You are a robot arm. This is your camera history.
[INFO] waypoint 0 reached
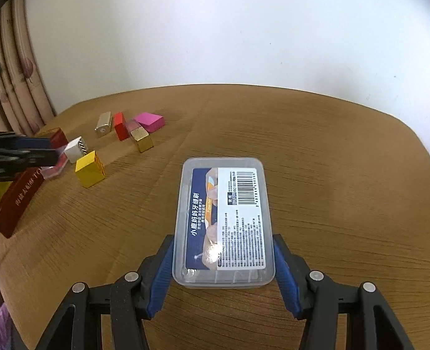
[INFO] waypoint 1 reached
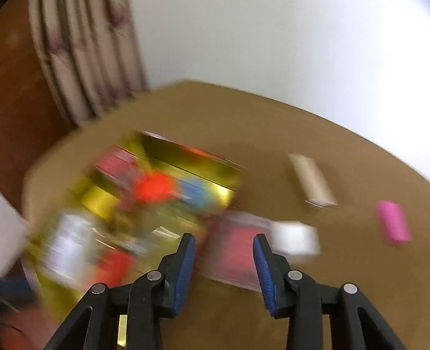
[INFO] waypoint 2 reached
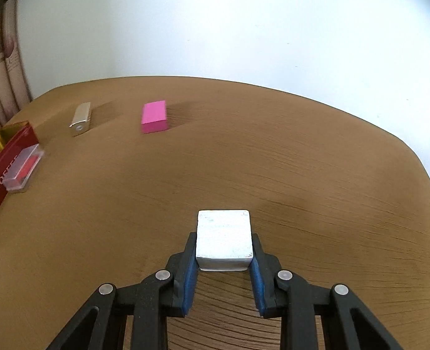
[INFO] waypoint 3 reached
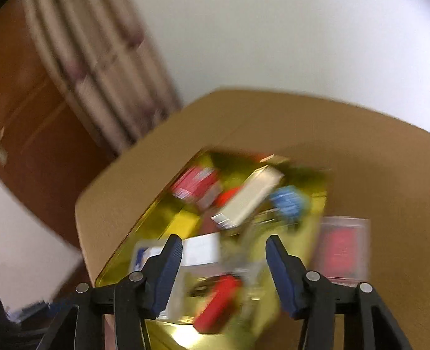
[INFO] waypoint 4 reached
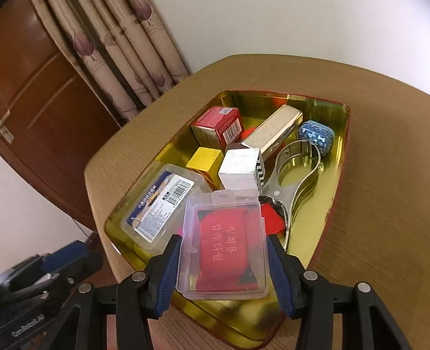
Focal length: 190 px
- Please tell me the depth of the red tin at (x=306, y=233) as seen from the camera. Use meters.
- 0.141 meters
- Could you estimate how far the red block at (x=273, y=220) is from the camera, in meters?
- 0.143 meters
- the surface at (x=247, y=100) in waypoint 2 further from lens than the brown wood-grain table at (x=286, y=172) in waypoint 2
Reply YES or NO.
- YES
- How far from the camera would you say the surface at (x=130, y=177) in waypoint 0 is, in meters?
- 0.210 meters
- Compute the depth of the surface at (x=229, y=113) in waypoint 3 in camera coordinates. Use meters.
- 0.433 meters
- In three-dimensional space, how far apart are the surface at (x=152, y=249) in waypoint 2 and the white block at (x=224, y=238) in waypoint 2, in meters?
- 0.061 meters
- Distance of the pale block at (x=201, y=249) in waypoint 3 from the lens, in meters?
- 0.153 meters
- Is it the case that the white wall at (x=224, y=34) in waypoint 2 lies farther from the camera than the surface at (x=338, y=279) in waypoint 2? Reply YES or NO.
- YES
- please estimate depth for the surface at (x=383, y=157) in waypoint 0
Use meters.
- 0.187 meters
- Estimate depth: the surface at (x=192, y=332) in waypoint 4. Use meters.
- 0.117 meters
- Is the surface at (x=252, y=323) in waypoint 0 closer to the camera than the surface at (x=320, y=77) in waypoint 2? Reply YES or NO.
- YES
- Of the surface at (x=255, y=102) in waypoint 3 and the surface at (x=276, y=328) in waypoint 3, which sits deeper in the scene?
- the surface at (x=255, y=102) in waypoint 3
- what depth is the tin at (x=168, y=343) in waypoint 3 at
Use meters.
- 0.129 meters
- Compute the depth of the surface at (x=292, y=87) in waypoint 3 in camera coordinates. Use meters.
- 0.430 meters
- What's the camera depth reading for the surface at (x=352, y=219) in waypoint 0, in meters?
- 0.135 meters
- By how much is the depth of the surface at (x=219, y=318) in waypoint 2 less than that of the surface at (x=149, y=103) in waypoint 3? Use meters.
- 0.706 meters
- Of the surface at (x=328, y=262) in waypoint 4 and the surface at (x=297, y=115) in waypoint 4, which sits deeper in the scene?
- the surface at (x=297, y=115) in waypoint 4
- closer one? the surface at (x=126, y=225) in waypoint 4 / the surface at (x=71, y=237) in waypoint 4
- the surface at (x=126, y=225) in waypoint 4
